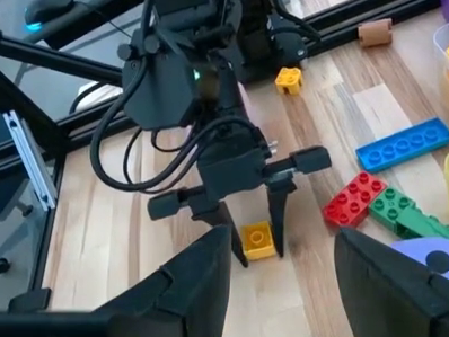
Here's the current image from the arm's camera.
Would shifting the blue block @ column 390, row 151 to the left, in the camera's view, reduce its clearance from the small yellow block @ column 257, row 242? Yes.
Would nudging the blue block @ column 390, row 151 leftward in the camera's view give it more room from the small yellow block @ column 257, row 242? No.
